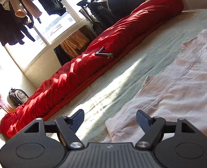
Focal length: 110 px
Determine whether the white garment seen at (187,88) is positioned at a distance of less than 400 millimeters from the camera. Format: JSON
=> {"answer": true}
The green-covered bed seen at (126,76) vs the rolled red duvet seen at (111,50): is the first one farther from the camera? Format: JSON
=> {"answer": false}
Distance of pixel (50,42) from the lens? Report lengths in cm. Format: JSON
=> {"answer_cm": 200.1}
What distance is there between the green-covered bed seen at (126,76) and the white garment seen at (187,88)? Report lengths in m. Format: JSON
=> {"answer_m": 0.231}
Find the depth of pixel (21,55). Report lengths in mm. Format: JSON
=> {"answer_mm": 1890}
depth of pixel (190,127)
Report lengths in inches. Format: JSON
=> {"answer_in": 2.6}
